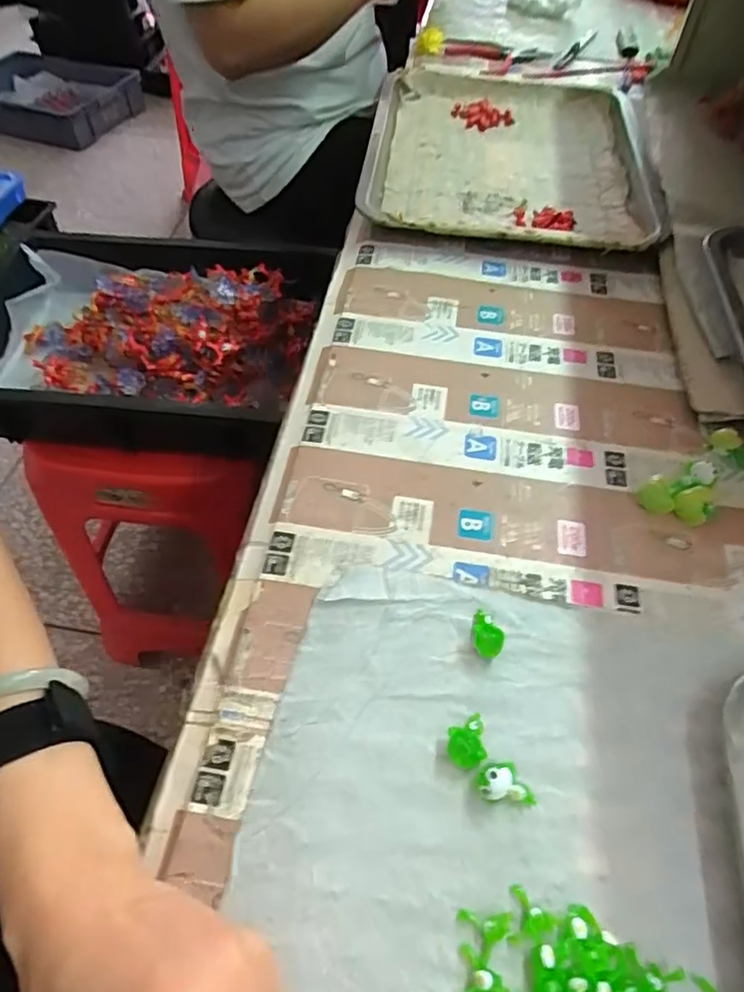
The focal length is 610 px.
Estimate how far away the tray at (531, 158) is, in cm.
57.5
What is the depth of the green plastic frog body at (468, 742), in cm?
27.6
